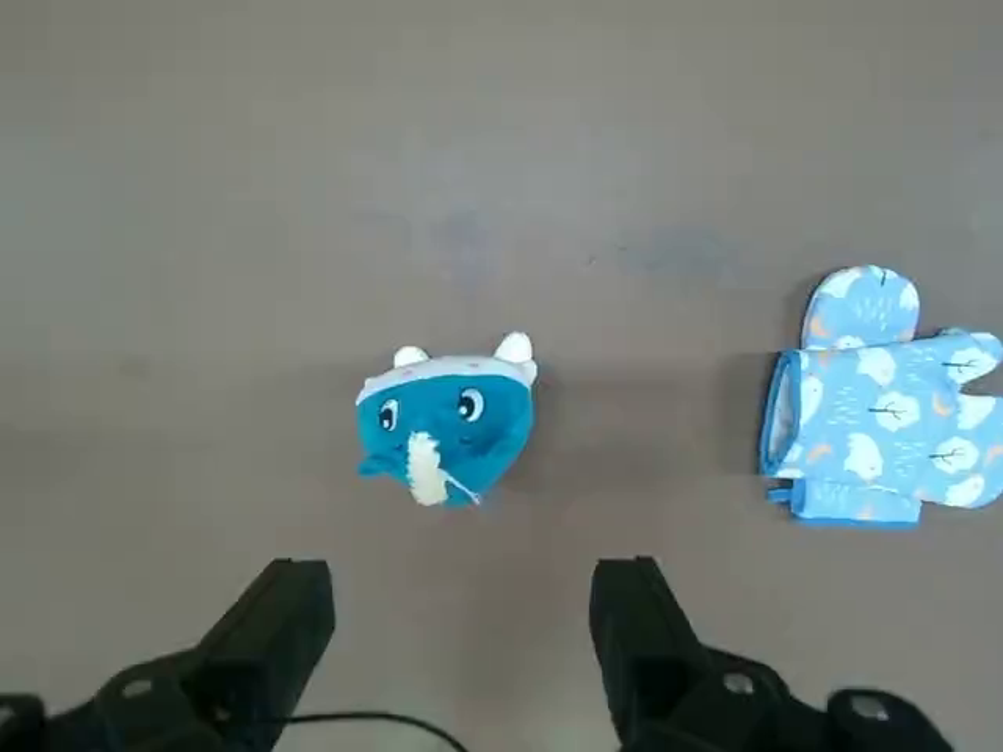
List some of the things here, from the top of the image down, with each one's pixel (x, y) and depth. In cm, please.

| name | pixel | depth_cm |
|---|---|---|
| blue oven mitt | [853, 307] | 57.3 |
| blue plush toy | [447, 428] | 43.3 |
| blue oven mitt | [873, 434] | 57.0 |

